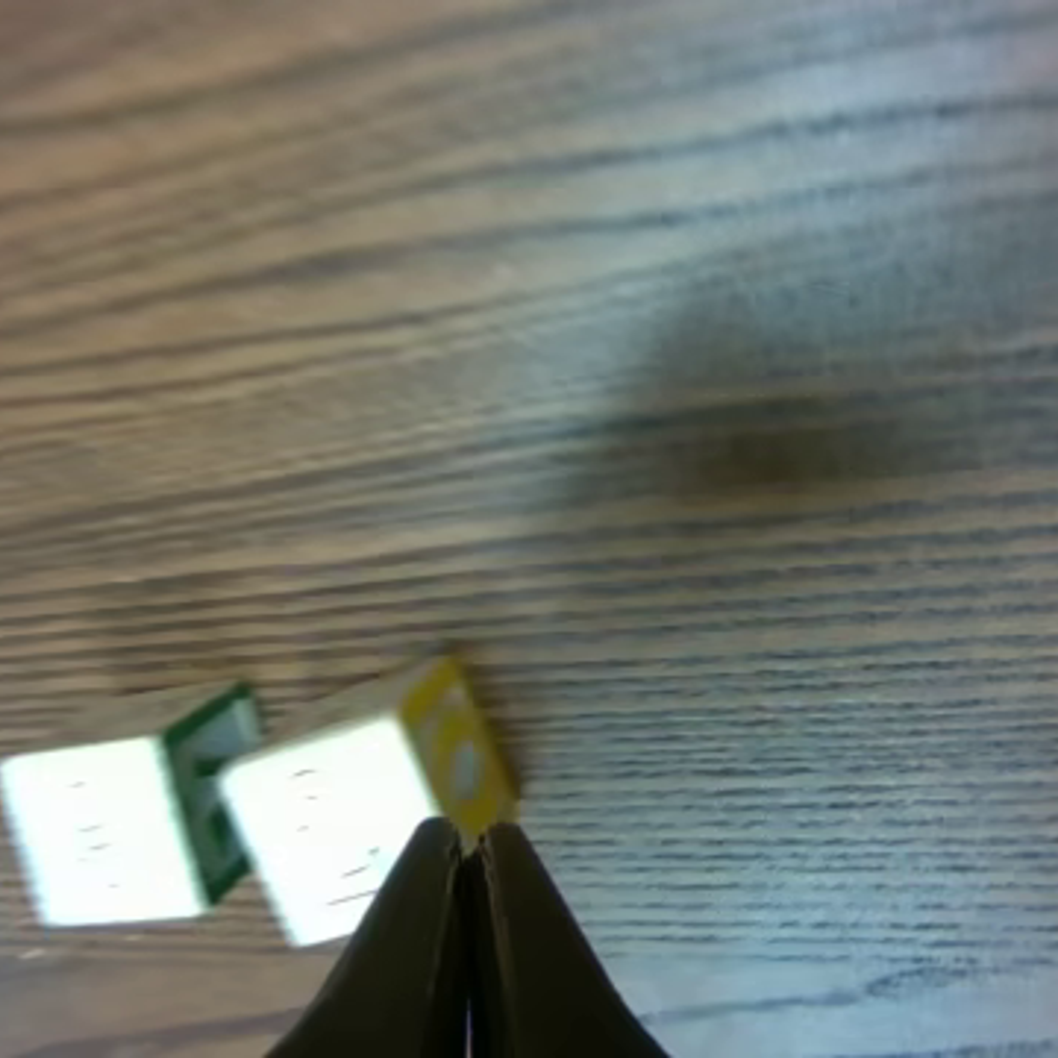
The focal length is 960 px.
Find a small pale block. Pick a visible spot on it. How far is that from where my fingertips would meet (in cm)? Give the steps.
Where the fingertips would meet: pixel (462, 875), depth ≈ 9.5 cm
Small pale block: pixel (392, 765), depth ≈ 13.3 cm
Forward = object depth - fingertip depth = 13.3 - 9.5 = 3.8 cm
Right of the fingertips ≈ -1.0 cm
Down from the fingertips ≈ -0.1 cm
Straight-line distance = √(forward² + right² + down²) = √(3.8² + (-1.0)² + (-0.1)²) = 3.9 cm
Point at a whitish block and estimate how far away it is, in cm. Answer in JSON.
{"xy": [130, 850], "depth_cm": 14.7}
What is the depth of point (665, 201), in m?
0.14
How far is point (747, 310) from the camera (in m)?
0.14
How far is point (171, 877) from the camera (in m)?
0.15
